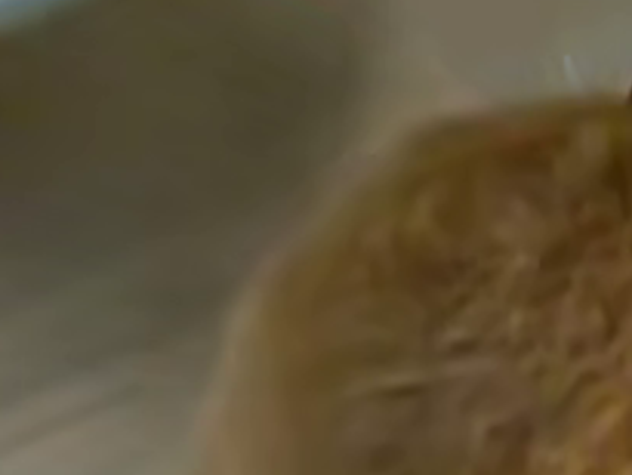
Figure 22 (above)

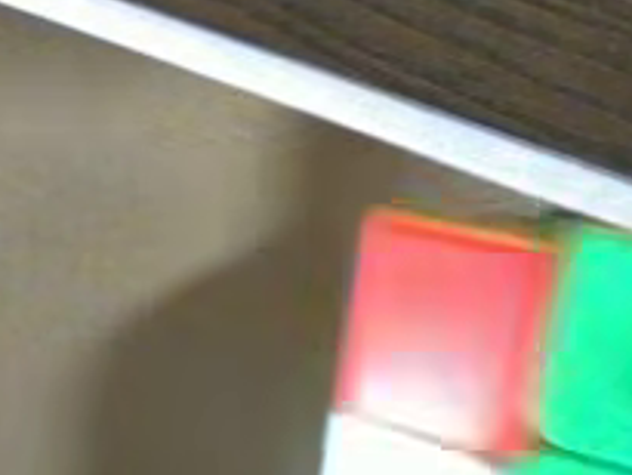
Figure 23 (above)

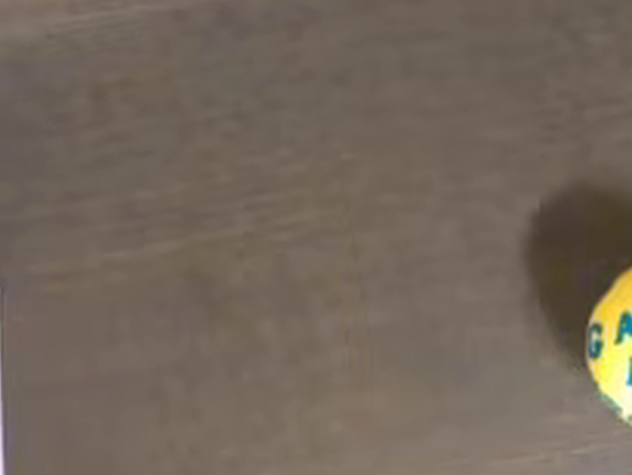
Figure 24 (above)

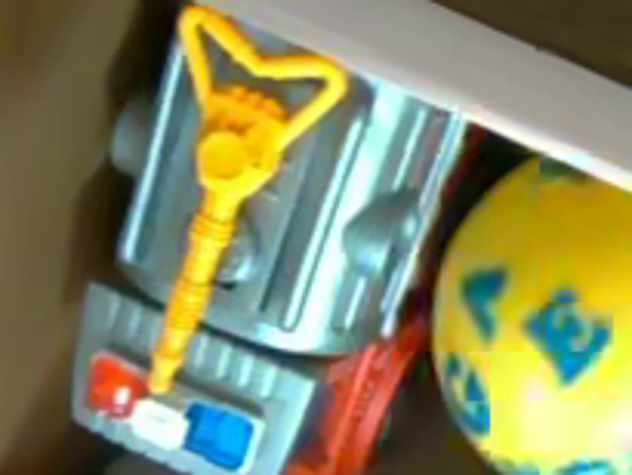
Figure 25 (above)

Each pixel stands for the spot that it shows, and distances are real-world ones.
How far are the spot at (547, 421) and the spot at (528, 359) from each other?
about 1.0 centimeters
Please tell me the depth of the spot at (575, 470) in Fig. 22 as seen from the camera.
about 7.2 centimeters
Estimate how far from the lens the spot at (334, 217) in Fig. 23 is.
about 17.4 centimeters
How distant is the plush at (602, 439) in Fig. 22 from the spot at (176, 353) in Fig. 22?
about 17.4 centimeters
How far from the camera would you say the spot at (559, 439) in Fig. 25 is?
about 15.0 centimeters
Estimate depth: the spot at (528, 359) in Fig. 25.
about 15.0 centimeters
